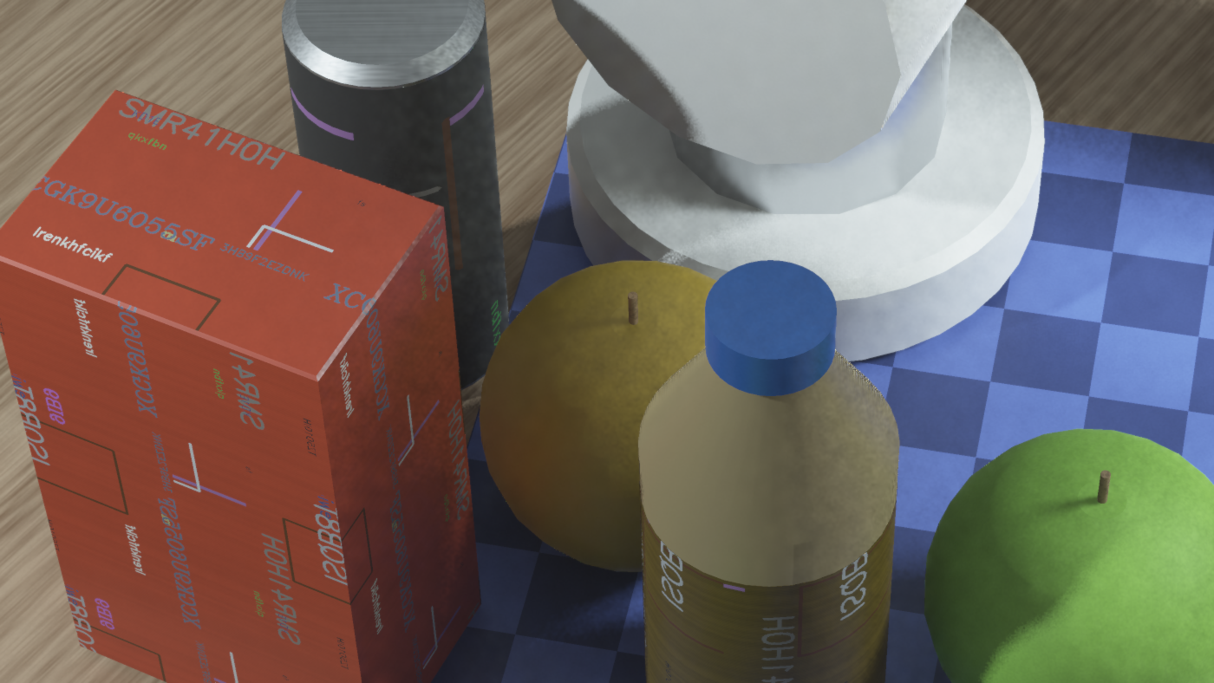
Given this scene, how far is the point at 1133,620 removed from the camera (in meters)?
0.813

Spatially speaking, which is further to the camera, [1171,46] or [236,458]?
[1171,46]

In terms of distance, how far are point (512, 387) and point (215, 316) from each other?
128 millimetres

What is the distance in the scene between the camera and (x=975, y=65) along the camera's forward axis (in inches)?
38.74

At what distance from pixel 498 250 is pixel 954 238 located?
0.422ft

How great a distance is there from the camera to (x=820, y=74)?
86.9 centimetres

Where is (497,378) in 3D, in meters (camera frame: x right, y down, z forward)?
(-0.029, 0.010, 0.879)

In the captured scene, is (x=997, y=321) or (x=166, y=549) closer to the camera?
(x=166, y=549)

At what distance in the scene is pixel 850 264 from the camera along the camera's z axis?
3.066ft

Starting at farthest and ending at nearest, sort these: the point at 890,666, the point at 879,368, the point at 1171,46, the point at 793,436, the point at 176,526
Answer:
the point at 1171,46 → the point at 879,368 → the point at 890,666 → the point at 176,526 → the point at 793,436

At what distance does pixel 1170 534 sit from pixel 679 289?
0.477 ft

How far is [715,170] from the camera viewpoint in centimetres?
94.6

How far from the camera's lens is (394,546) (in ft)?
2.721

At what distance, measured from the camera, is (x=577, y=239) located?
0.991 meters

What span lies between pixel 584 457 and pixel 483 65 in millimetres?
106

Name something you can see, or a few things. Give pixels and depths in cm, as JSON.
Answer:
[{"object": "bottle", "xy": [767, 497], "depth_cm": 77.3}]

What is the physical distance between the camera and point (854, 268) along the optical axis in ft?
3.063

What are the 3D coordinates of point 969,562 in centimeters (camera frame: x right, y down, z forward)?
(9.0, 5.5, 83.1)
